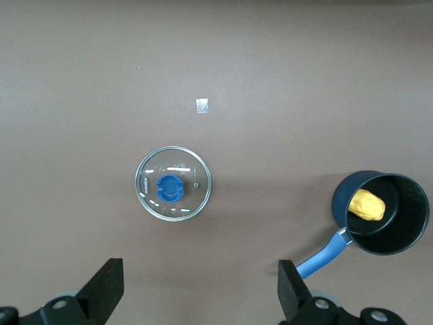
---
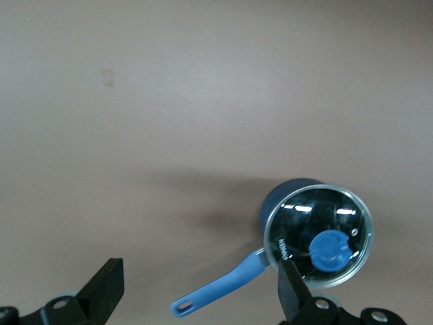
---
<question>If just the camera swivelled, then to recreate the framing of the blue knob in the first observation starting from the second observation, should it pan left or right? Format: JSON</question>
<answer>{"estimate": "right"}</answer>
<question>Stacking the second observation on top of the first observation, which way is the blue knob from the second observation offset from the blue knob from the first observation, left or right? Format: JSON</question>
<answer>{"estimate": "right"}</answer>
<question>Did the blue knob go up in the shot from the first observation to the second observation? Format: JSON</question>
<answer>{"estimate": "no"}</answer>
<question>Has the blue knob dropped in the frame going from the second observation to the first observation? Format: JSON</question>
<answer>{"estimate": "no"}</answer>
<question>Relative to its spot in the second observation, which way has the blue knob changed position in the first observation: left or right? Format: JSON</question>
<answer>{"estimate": "left"}</answer>
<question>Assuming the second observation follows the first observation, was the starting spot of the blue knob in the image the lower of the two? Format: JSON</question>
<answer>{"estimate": "no"}</answer>
